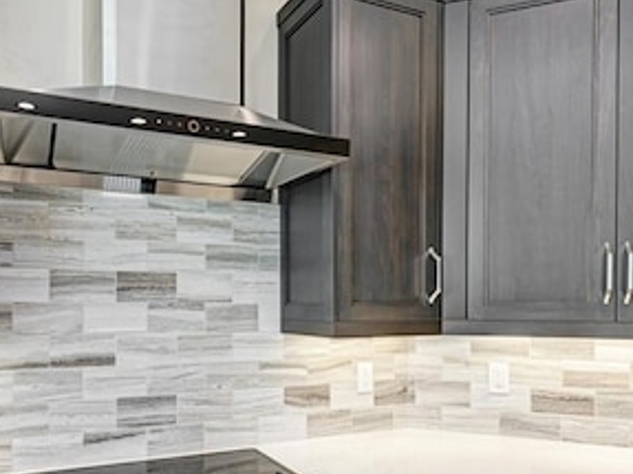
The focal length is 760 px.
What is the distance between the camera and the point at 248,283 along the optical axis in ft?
8.39

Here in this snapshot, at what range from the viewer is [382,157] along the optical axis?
2492mm

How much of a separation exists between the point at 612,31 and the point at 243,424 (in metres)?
1.66

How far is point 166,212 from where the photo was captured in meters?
2.38

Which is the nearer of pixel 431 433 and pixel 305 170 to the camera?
pixel 305 170

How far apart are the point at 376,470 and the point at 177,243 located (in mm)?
929

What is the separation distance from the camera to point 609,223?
2408mm

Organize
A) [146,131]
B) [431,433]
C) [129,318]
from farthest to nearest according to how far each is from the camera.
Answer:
[431,433] → [129,318] → [146,131]

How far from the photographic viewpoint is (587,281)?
2.42m

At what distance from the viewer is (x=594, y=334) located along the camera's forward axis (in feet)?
7.88

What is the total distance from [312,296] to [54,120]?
1049mm

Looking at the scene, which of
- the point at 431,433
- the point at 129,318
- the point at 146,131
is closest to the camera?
the point at 146,131

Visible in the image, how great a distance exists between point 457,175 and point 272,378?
0.92m

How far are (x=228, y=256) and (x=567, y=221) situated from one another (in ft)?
3.51

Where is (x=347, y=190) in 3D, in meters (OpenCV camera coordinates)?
(0.09, -0.14, 2.40)

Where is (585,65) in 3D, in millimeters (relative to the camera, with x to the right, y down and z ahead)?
(809, -516, 2482)

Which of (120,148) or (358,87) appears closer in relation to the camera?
(120,148)

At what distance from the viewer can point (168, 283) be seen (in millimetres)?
2378

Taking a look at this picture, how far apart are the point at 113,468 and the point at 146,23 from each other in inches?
50.0

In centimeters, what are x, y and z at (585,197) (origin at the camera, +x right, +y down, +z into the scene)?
(81, -11, 245)

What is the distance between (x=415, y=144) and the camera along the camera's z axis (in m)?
2.58

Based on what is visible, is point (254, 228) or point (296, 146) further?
point (254, 228)

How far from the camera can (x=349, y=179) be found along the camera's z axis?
2401mm
